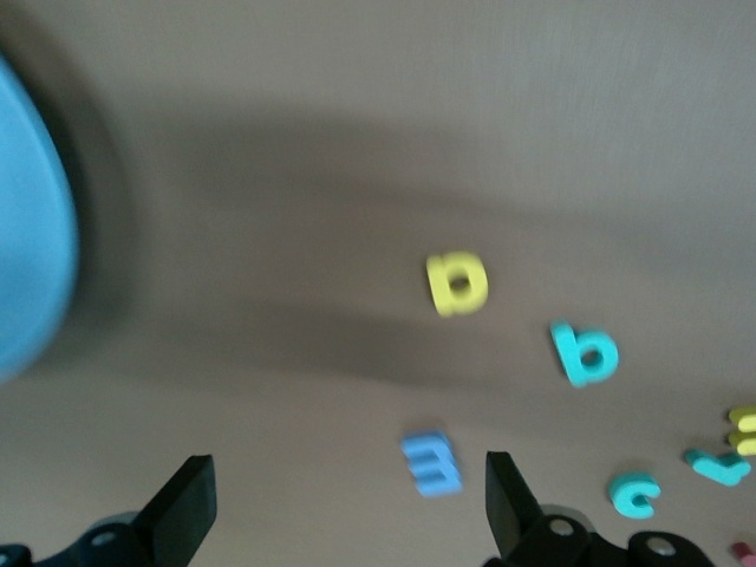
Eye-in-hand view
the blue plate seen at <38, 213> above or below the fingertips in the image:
Above.
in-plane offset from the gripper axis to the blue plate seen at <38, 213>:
0.145 m to the left and 0.092 m up.
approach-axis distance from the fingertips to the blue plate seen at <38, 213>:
0.049 m.
